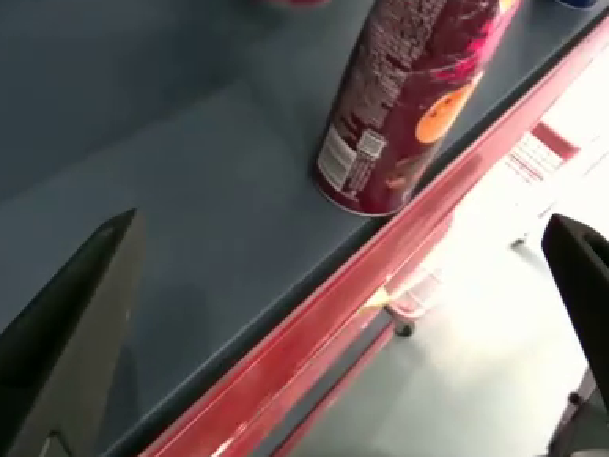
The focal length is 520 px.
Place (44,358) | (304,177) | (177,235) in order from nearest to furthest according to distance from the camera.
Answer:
(44,358), (177,235), (304,177)

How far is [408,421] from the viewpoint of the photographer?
4.154 feet

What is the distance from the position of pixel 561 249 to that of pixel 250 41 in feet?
1.049

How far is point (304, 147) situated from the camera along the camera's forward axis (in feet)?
1.110

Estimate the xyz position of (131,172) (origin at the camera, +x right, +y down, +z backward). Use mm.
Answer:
(-99, -31, -299)

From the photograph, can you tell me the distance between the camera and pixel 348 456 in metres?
1.178

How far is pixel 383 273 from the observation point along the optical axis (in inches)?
13.33

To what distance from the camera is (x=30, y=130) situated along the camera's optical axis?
0.990 feet

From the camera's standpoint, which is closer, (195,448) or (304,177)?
(195,448)

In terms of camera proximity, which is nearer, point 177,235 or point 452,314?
point 177,235

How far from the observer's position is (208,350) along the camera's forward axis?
246mm

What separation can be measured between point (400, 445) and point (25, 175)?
1166mm

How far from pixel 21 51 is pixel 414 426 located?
3.952ft

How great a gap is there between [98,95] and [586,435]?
44.8cm

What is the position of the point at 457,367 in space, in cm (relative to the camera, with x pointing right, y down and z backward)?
(42.0, 38.4, -139.1)

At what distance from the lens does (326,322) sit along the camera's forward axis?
0.301 metres

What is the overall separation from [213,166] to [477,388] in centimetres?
127.9

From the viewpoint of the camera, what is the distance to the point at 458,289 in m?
1.526

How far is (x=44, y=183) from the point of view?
0.284m

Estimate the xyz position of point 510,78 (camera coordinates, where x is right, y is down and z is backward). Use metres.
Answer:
(0.170, -0.123, -0.428)

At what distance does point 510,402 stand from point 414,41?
1.392 m

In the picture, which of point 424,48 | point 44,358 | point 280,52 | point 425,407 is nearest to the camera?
point 44,358

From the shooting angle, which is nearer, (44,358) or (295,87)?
(44,358)
